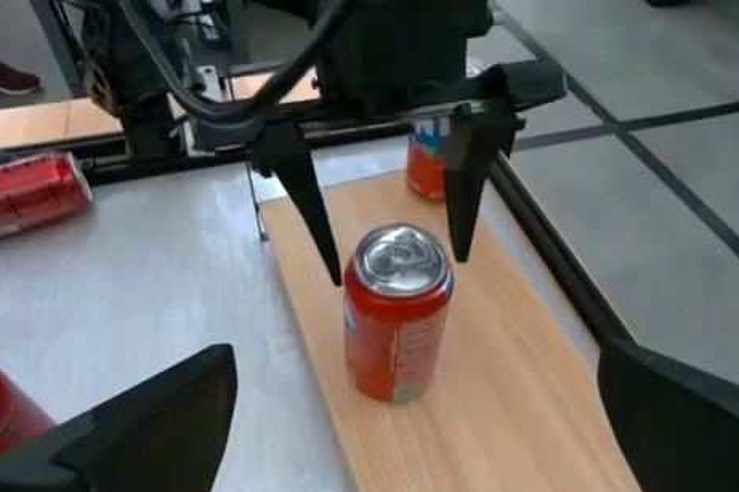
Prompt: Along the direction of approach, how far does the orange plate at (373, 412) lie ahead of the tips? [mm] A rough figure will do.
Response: I don't see the orange plate anywhere in the frame.

